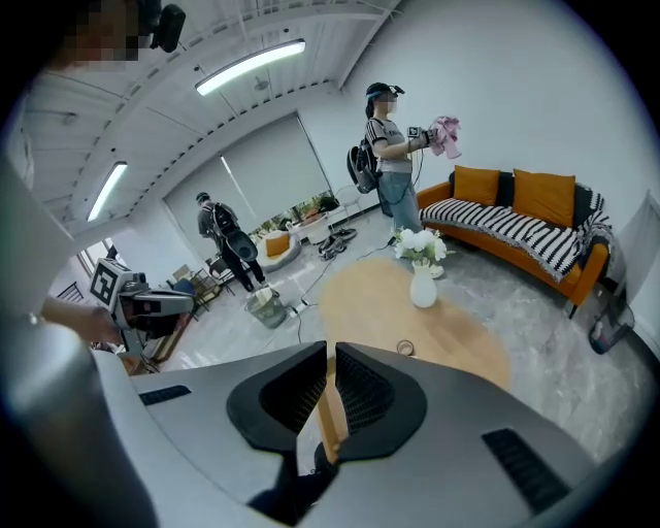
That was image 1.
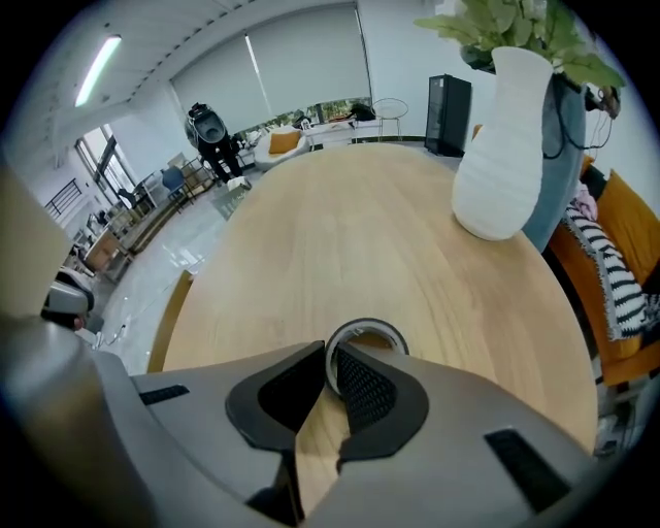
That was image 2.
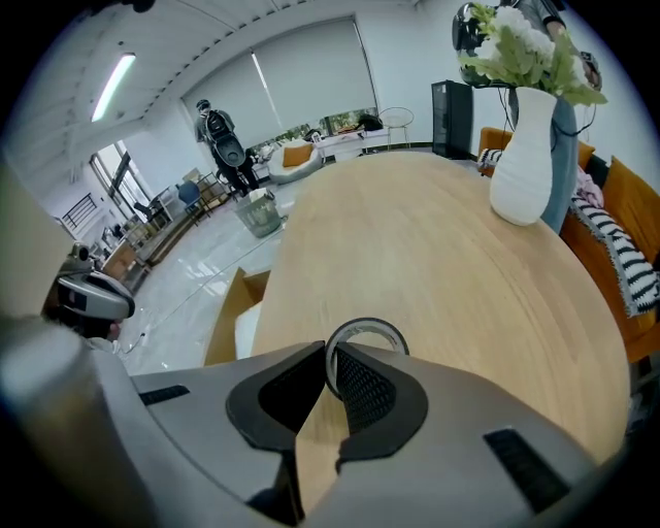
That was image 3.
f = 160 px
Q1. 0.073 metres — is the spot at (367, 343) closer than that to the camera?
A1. no

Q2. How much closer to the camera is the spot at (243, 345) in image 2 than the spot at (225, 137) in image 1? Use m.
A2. 1.99 metres

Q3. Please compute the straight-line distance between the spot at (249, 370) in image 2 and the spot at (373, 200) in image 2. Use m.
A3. approximately 0.25 metres

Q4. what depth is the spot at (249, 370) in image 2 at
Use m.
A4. approximately 0.06 metres

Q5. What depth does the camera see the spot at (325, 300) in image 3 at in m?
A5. approximately 0.17 metres

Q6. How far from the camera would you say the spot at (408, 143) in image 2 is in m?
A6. approximately 2.01 metres

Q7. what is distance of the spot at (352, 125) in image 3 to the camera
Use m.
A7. approximately 2.18 metres

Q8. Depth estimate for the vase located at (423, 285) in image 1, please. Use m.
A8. approximately 0.50 metres

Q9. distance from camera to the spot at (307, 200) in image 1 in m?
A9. approximately 3.19 metres

